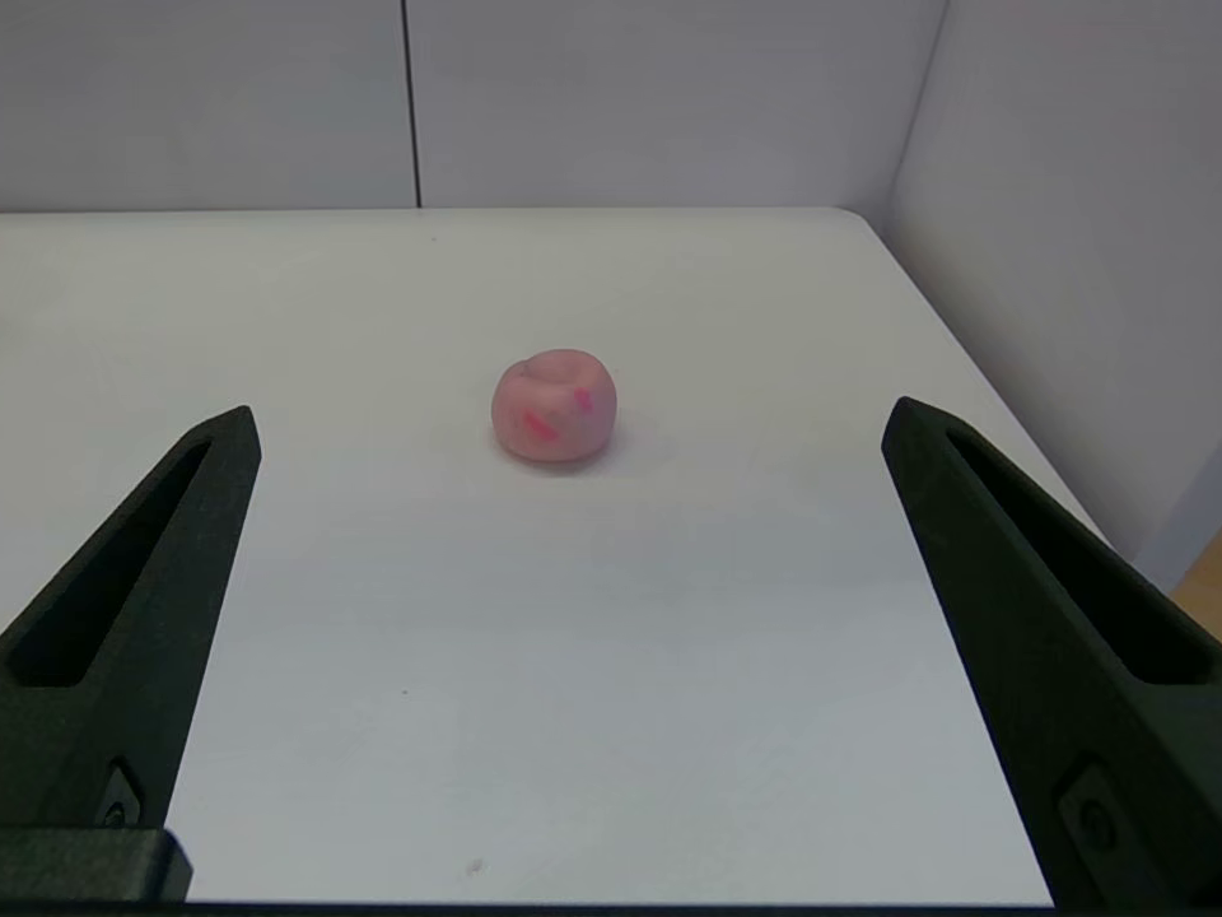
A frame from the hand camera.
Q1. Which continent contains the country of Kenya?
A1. Kenya is located in Africa.

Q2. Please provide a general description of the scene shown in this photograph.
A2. The photograph shows a pale, smooth surface with light grey panels behind it and to the right. A single pink, fruit-like object with brighter pink marks rests on the surface. Two dark gripper fingers extend into view from the left and right sides.

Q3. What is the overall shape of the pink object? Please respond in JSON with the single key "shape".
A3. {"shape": "round"}

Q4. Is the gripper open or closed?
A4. The gripper is open.

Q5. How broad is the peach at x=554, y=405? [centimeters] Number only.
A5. 6.1

